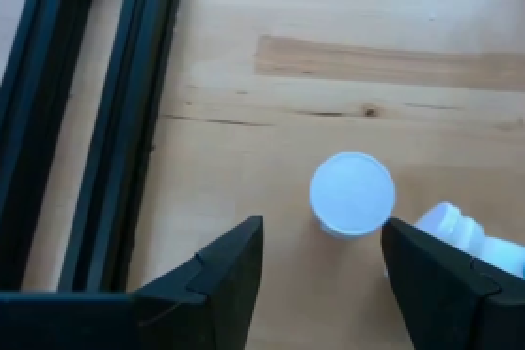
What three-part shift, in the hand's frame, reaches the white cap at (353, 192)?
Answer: right 0.6cm / up 1.8cm / back 0.7cm
